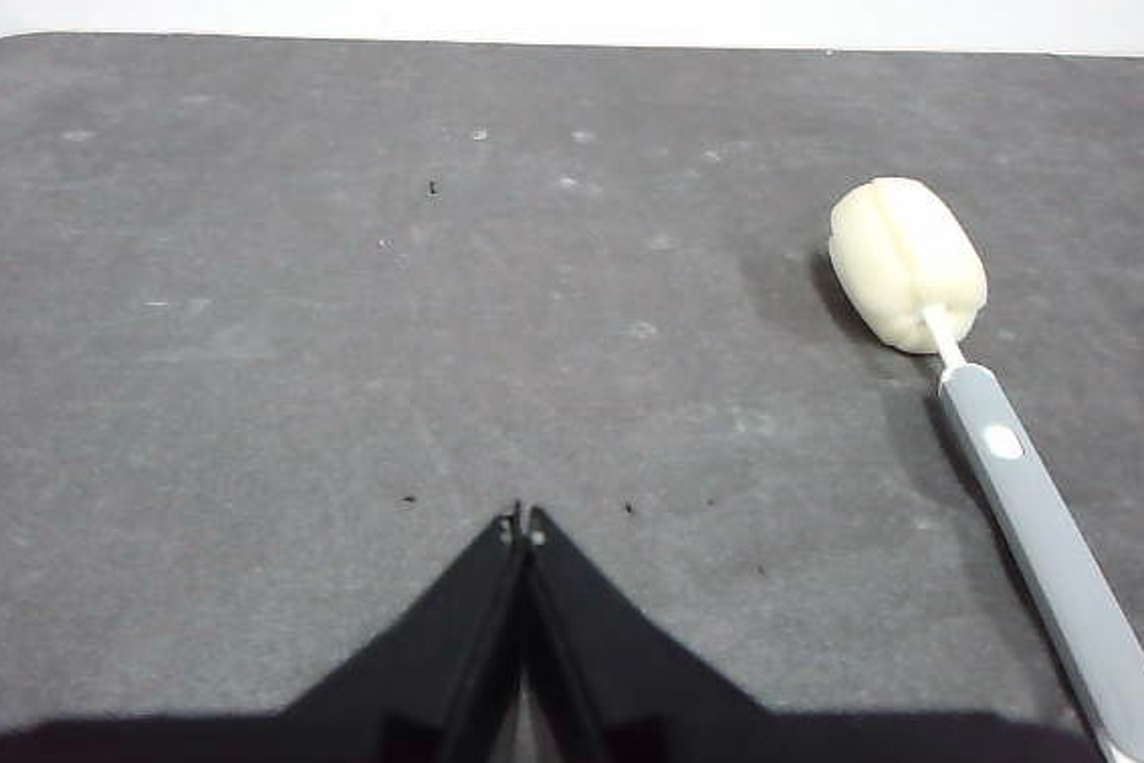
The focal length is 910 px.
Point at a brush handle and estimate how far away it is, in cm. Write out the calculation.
Location: (1096, 642)
Edges: (1028, 582), (1090, 553)
Span in pixels = sqrt((1090 - 1028)**2 + (582 - 553)**2) = 68 px
True span ~ 2.0 cm
Distance = focal length * true span / span in pixels = 910 * 2.0 / 68 = 26.8 cm
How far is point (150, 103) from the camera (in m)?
0.577
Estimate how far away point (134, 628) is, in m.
0.252
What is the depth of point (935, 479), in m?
0.317
